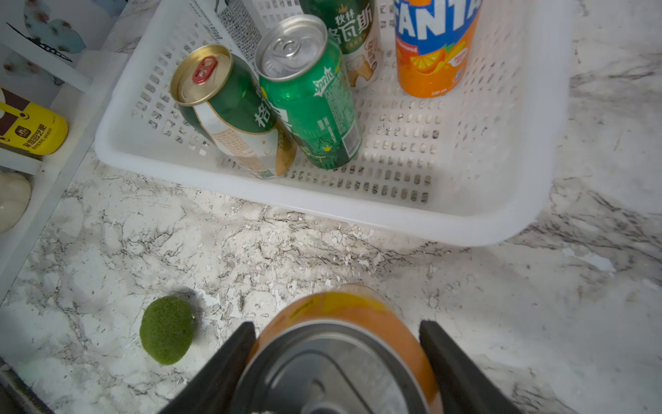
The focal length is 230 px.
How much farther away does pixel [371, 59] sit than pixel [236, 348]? 155 mm.
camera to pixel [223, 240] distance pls 269 mm.
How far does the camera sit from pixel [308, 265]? 235 mm.
